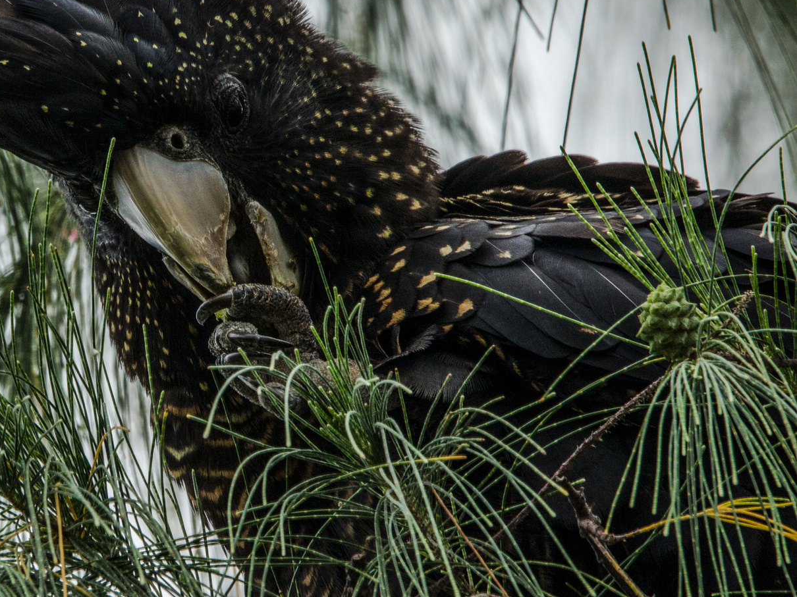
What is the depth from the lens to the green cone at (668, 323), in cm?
509.6
